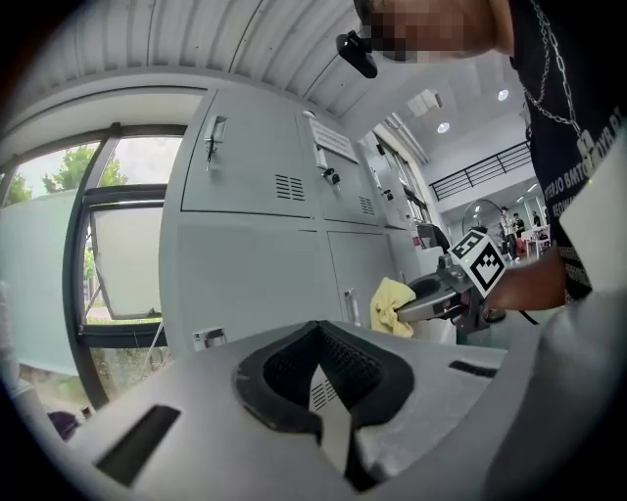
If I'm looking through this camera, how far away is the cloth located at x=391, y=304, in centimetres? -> 21.4 cm
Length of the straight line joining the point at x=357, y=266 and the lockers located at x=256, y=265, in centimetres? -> 25.5 cm
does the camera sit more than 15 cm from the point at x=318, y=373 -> yes
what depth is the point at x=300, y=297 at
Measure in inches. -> 10.5 in
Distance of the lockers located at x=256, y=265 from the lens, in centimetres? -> 23.3 cm
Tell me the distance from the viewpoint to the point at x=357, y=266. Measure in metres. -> 0.380 m
